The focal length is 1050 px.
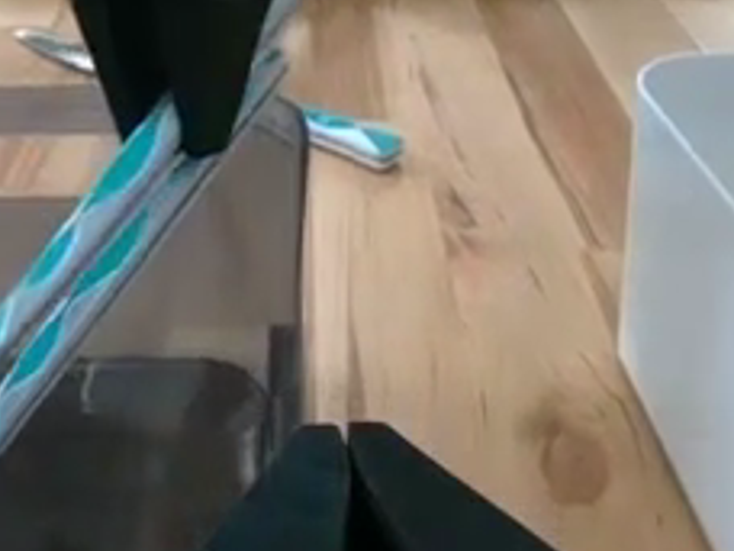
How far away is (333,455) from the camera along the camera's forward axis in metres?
0.094

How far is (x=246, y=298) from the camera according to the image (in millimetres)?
328

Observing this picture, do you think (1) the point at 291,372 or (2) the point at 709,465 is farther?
(1) the point at 291,372

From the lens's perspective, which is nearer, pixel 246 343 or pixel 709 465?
pixel 709 465

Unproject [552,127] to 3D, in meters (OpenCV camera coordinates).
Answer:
(0.074, -0.060, 0.435)

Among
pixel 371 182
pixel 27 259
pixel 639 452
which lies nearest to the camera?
pixel 639 452

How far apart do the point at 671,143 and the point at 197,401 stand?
0.139 meters

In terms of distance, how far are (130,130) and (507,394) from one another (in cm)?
12.9

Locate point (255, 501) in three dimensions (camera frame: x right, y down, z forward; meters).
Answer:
(-0.009, 0.018, 0.083)

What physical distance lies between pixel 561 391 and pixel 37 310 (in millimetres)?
149

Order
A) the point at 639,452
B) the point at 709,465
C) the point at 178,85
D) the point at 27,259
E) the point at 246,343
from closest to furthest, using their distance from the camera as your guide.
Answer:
1. the point at 178,85
2. the point at 709,465
3. the point at 639,452
4. the point at 246,343
5. the point at 27,259

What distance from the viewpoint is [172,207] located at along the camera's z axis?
9.23 inches

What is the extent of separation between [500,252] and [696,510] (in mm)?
120

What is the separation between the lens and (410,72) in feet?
1.567

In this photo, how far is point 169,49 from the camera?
21.5cm

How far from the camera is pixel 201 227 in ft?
1.190

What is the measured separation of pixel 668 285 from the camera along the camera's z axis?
267mm

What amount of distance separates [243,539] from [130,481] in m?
0.194

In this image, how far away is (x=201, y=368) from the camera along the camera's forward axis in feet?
0.978

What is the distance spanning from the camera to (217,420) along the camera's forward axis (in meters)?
0.280

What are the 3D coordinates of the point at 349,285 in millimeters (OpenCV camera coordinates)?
(-7, 3, 335)

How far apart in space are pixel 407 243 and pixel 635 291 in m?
0.092

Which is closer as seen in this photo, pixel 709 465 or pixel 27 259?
pixel 709 465
